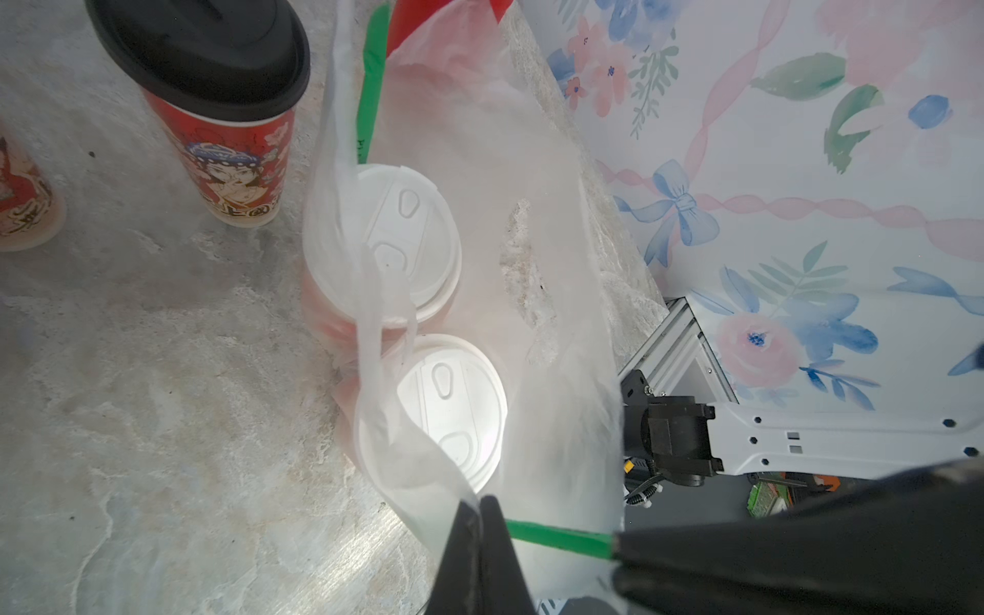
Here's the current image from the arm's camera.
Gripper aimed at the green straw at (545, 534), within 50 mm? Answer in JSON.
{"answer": true}
